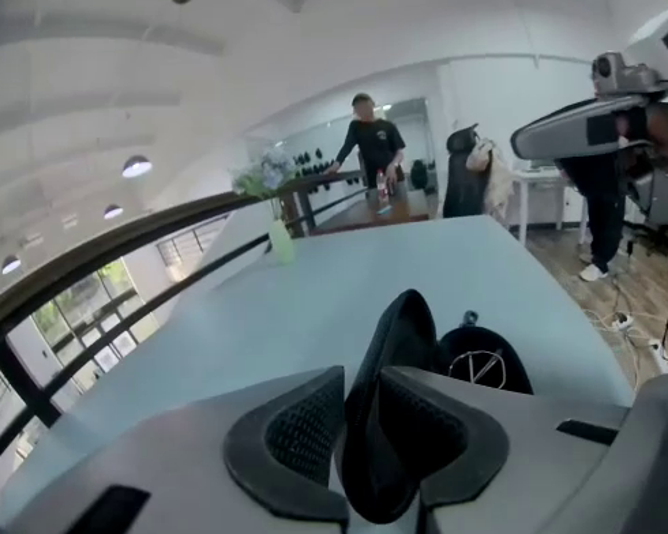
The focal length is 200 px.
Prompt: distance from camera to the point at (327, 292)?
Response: The z-distance from the camera to the point at (327, 292) is 37.8 cm.

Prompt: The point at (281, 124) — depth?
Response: The camera sees the point at (281, 124) at a depth of 360.1 cm.

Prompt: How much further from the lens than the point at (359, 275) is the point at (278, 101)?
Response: The point at (278, 101) is farther from the camera than the point at (359, 275) by 197.1 cm.

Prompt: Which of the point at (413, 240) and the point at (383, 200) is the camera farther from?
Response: Of the point at (413, 240) and the point at (383, 200), the one sitting further away is the point at (383, 200).

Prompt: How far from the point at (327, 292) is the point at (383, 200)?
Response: The straight-line distance between the point at (383, 200) and the point at (327, 292) is 117.5 cm.

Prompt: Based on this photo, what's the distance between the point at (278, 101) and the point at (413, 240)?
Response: The actual distance between the point at (278, 101) and the point at (413, 240) is close to 306.6 cm.

